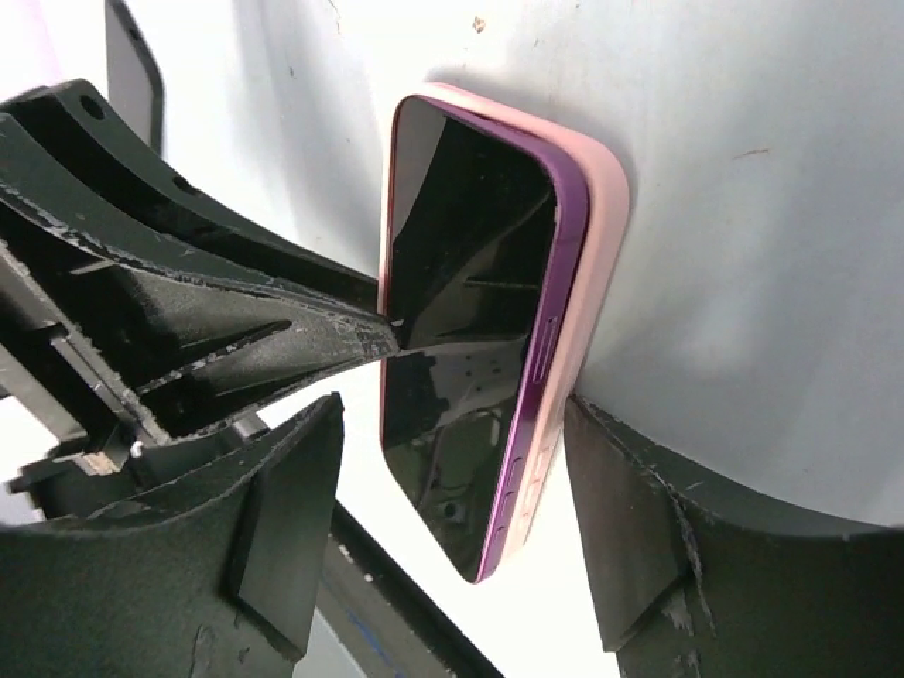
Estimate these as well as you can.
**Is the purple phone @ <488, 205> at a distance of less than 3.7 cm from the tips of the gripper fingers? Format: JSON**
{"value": false}

